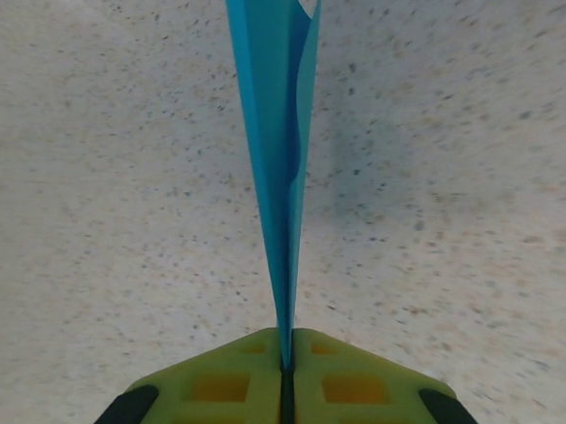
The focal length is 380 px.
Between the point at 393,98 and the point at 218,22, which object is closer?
the point at 393,98

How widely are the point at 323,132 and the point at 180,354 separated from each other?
15.5cm

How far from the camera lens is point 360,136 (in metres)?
0.184

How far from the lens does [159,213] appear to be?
236 mm

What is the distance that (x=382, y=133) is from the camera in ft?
0.591

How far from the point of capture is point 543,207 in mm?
152

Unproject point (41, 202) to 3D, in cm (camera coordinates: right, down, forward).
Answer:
(-18.4, -0.7, 28.5)

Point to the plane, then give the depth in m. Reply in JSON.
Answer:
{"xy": [269, 122], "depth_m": 0.073}

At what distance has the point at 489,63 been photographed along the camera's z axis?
0.161 meters

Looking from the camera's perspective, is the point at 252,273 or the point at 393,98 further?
the point at 252,273

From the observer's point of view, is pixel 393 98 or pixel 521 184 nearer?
pixel 521 184

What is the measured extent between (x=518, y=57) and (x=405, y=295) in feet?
0.372

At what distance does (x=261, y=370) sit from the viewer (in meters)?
0.069

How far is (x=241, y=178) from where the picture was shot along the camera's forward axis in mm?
212

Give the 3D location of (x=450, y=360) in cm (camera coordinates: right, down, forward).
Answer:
(7.4, 6.5, 16.6)

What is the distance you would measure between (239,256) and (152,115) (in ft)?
0.354

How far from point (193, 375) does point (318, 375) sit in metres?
0.022

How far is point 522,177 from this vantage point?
0.156 metres
